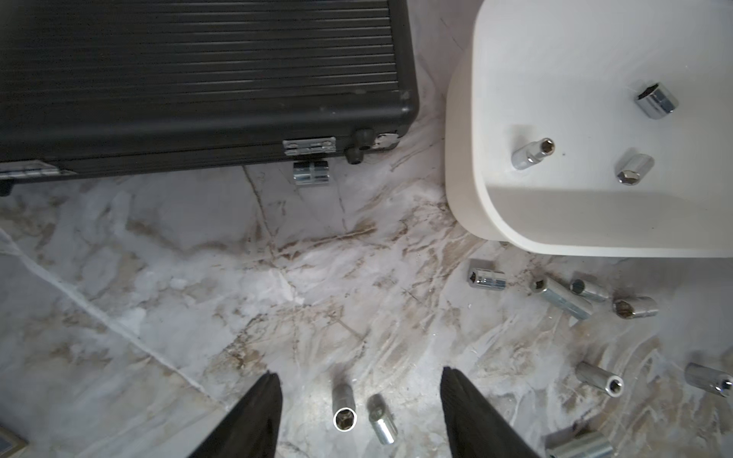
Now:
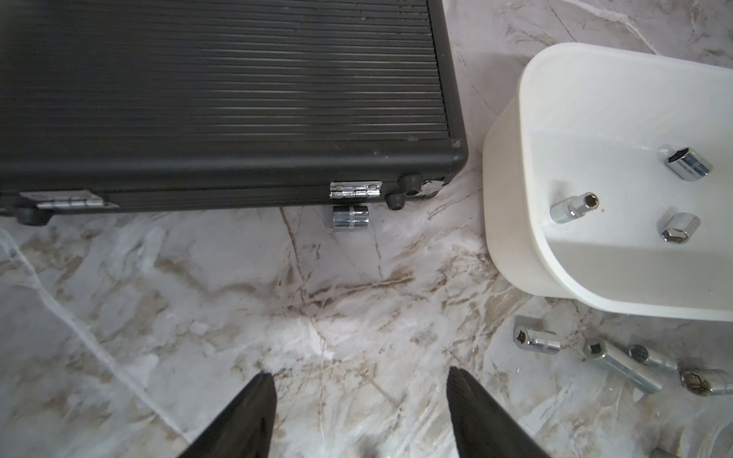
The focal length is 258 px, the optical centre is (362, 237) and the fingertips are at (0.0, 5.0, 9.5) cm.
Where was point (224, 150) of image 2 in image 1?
[167, 113]
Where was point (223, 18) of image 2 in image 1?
out of view
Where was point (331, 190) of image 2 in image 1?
[286, 148]
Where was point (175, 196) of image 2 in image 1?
[130, 161]
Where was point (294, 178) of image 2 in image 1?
[244, 137]
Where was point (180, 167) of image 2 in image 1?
[124, 132]
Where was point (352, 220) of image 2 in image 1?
[313, 176]
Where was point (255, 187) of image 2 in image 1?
[207, 148]
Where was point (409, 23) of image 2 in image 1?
out of view
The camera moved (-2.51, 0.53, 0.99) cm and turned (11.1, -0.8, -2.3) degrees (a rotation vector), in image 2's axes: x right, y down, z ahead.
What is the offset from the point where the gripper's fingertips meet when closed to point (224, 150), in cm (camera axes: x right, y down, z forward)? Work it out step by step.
Match in image 1: (167, 113)
Lens distortion: small
Without the rotation = (167, 113) rotated by (-11.1, 0.8, 2.3) degrees = (190, 164)
Parallax in x = 190 - 224 = -34 px
Pixels from centre = 190 - 362 = -172 px
Depth = (focal length * move right - pixels from centre * move ahead) / parallax = (258 * (-2.51) - (-172) * 0.99) / (-34) = (-647.58 - (-170.28)) / (-34) = -477.3 / (-34) = 14.0 cm
Right of the camera ≈ -7.4 cm
Down from the camera ≈ -4.5 cm
From the fingertips = (right, down, depth) - fingertips = (-7.4, -4.5, 14.0) - (0.0, 5.0, 9.5) = (-7.4, -9.5, 4.5) cm
If I closed now, would that point be between the fingertips? no
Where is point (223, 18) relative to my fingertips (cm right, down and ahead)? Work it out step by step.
Match in image 1: out of view, so can't triangulate
Depth by eye ≈ 15.0 cm
Right of the camera ≈ -8.1 cm
Down from the camera ≈ -12.0 cm
From the fingertips = (right, down, depth) - fingertips = (-8.1, -12.0, 15.0) - (0.0, 5.0, 9.5) = (-8.1, -17.0, 5.5) cm
If I closed now, would that point be between the fingertips? no
